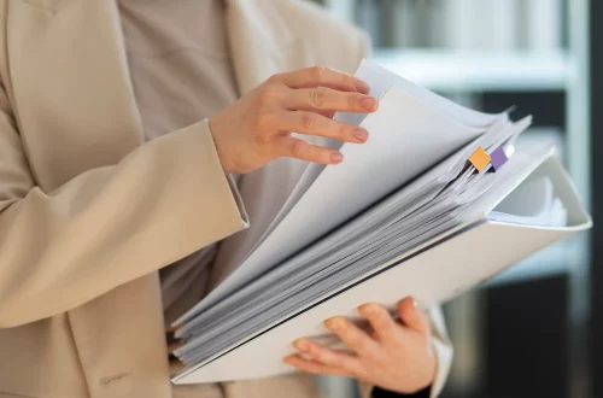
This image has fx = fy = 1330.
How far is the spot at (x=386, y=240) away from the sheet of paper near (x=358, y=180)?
roughly 5.0 centimeters
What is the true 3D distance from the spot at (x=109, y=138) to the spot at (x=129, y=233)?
roughly 13.9 centimeters
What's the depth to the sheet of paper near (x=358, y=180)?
roughly 97.2 centimeters
